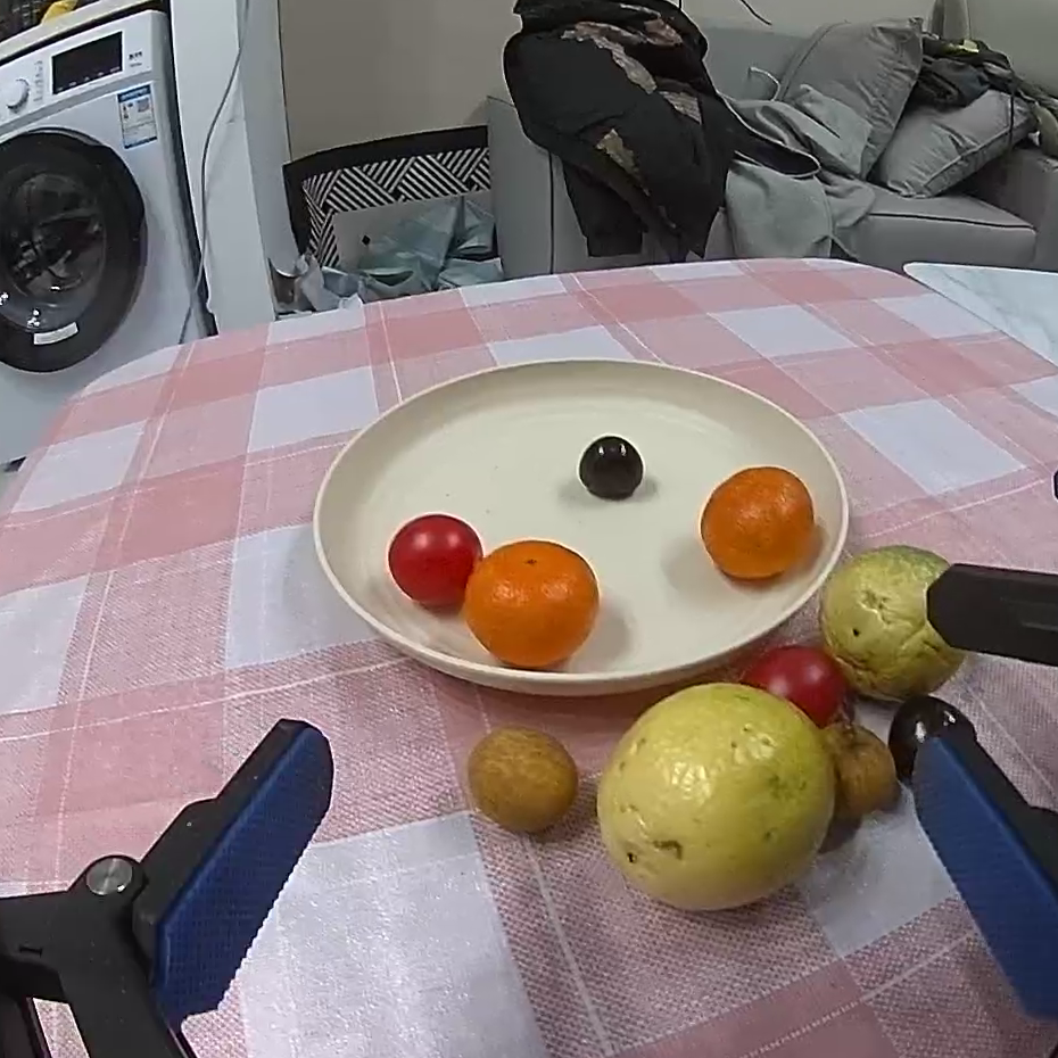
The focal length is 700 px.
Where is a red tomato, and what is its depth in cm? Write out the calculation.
Position in the image: (434, 558)
Edges: (413, 600), (451, 517)
Apparent size = sqrt((451 - 413)^2 + (600 - 517)^2) = 91 px
Physical size ≈ 3.0 cm
Depth = focal length * physical size / apparent size = 700 * 3.0 / 91 = 23.1 cm
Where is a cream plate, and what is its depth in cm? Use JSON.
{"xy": [460, 427], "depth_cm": 31.0}
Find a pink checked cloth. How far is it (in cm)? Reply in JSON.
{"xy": [187, 722], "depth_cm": 19.0}
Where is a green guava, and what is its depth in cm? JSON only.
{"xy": [886, 622], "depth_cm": 18.1}
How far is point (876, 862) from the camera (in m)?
0.162
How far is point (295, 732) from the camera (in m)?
0.103
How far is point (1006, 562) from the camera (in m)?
0.260
